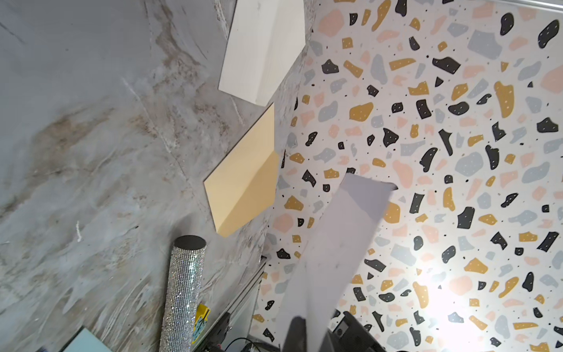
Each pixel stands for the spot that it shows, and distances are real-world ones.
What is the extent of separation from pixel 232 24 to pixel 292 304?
1.017 feet

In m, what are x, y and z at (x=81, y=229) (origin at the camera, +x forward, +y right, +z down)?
(0.225, -0.153, 0.039)

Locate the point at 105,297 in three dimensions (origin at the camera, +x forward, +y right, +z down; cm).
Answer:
(27.0, -16.3, 10.7)

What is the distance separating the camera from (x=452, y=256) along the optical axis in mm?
643

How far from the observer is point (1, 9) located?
15.0 cm

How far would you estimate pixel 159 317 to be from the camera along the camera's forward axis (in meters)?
0.364

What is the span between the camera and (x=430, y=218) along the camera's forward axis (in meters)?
0.641

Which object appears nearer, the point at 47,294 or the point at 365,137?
the point at 47,294

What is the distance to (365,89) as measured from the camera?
0.628 metres

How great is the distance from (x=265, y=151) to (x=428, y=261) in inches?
20.04

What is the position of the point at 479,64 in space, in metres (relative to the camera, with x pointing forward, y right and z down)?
(0.544, 0.437, -0.229)

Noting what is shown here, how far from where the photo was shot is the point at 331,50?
634 millimetres

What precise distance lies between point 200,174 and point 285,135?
305 millimetres

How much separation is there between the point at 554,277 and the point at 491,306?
6.19 inches

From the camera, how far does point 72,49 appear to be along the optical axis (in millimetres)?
183

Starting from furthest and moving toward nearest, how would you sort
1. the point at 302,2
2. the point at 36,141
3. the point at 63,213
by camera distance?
the point at 302,2, the point at 63,213, the point at 36,141

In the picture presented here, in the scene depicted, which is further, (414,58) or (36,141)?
(414,58)

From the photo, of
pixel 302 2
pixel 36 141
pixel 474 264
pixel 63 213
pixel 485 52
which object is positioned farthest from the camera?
pixel 474 264

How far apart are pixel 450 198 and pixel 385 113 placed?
0.257m

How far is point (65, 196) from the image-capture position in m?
0.207

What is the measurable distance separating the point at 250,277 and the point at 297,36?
1.791 ft

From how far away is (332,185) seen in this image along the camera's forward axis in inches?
27.63
